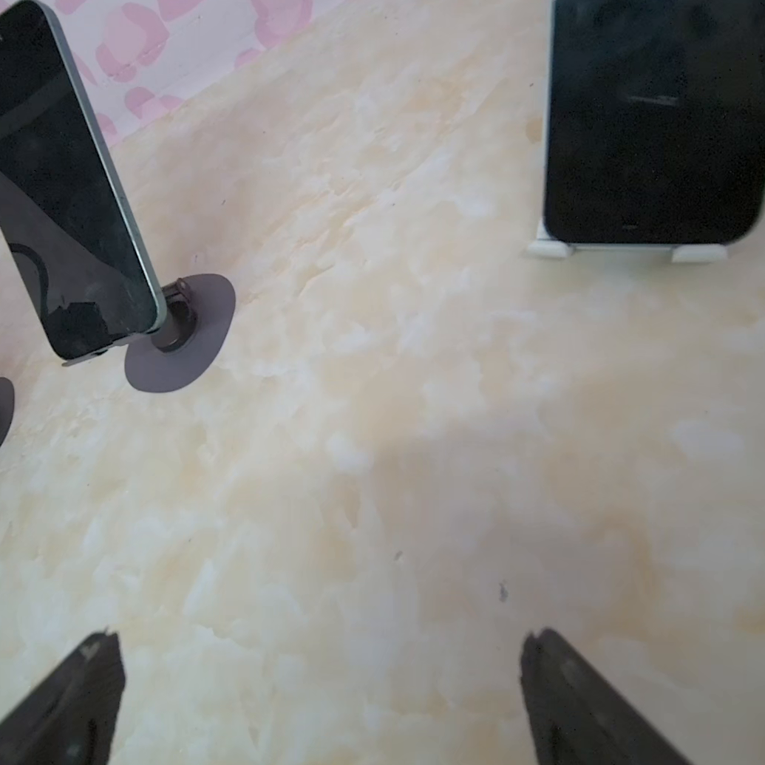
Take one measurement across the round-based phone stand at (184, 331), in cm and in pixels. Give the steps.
Real size ≈ 8.4 cm
Edge pixels: (145, 392), (221, 275)
Size in the image = sqrt((221 - 145)^2 + (392 - 275)^2) = 140 px
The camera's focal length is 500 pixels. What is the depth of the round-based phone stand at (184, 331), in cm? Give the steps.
Distance = focal length * real size / size in the image = 500 * 8.4 / 140 = 30.0 cm
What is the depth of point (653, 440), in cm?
17.2
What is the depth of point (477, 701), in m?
0.161
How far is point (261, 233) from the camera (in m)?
0.325
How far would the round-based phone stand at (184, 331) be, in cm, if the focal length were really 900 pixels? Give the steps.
Distance = focal length * real size / size in the image = 900 * 8.4 / 140 = 54.0 cm
